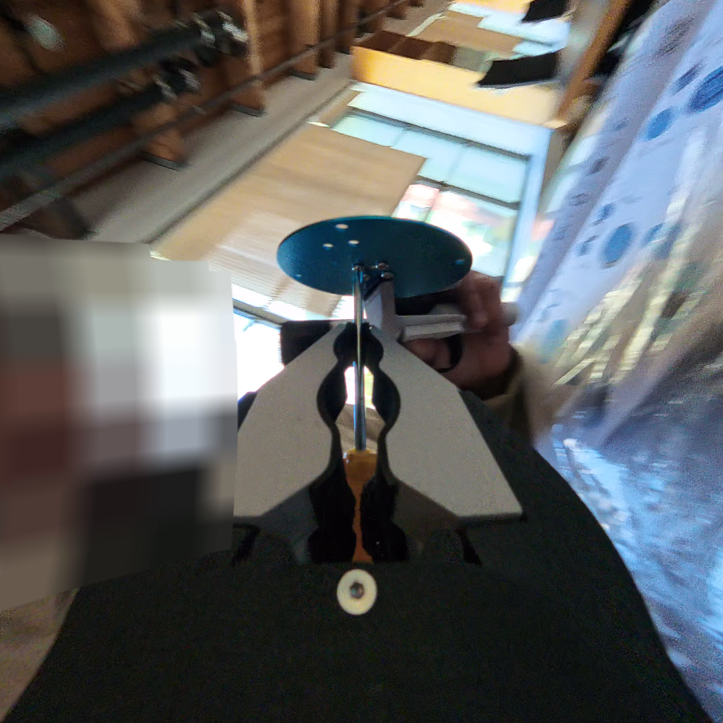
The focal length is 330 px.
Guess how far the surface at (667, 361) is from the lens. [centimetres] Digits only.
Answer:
14.9
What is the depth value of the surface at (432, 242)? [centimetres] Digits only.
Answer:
11.9
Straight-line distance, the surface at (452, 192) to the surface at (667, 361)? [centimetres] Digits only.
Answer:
392.8
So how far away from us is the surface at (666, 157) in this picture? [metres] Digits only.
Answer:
0.212
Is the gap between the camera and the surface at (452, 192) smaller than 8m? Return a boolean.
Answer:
true
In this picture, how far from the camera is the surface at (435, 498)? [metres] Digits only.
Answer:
0.066
